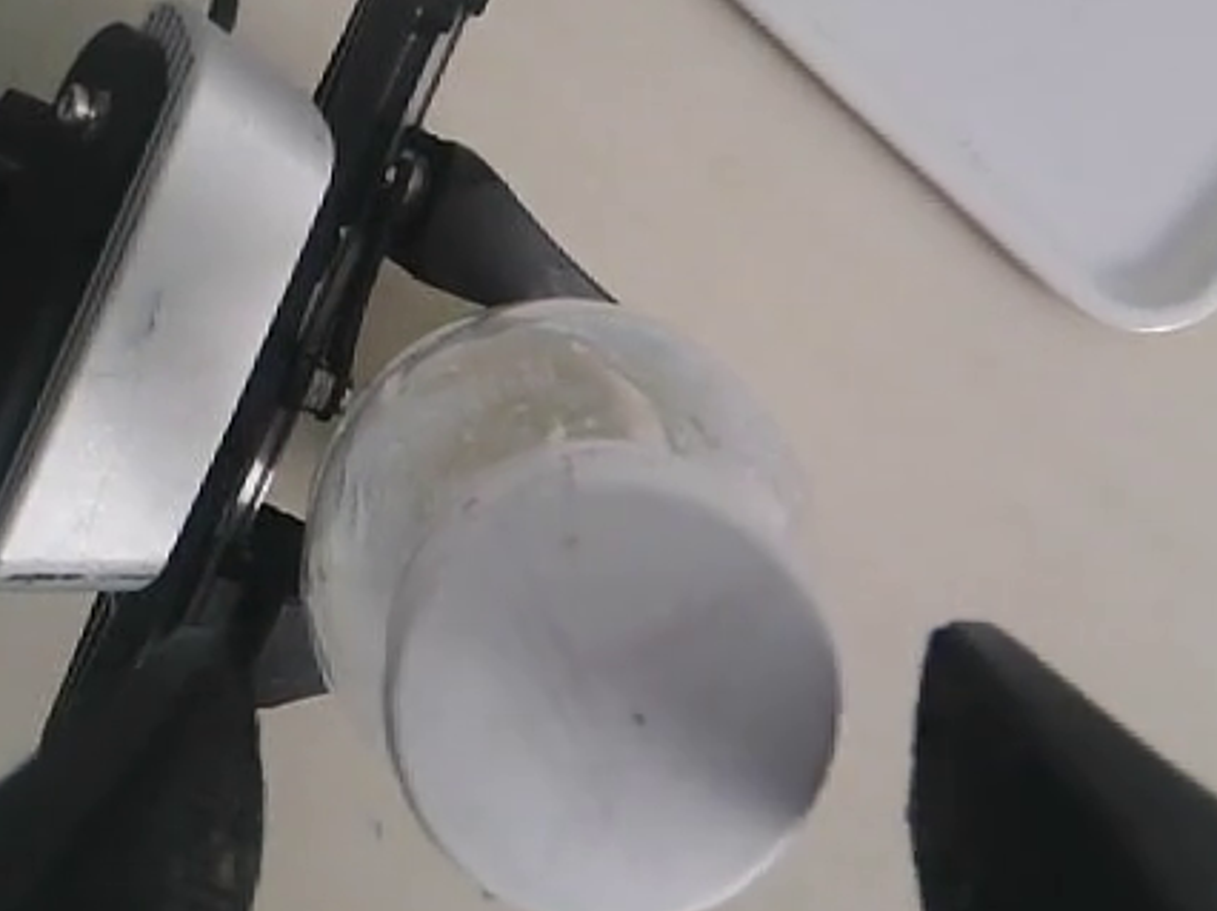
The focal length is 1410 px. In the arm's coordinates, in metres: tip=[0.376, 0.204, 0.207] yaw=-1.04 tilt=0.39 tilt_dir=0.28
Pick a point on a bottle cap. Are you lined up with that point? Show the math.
Bottle cap: at (609, 695)
Going straight down, the gripper lands at: (586, 720)
Gap right in the image ≈ 0.001 m
Gap up in the image ≈ 0.002 m
Image right, in the arm's axes = (cos(yaw), sin(yaw)) = (cos(-1.04), sin(-1.04)) = (0.506, -0.862)
Image up, in the arm's axes = (-sin(yaw), cos(yaw)) = (0.862, 0.506)
Move = gap right × image right + gap up × image up = 0.001 × (0.506, -0.862) + 0.002 × (0.862, 0.506) = (0.002, 0.000) m
Goal = tip + move = (0.376, 0.204) + (0.002, 0.000) = (0.378, 0.204) m
Distance to move = √(0.002² + 0.000²) = 0.002 m
Lined up (within 0.02 m)? 0.002 < 0.02, so yes
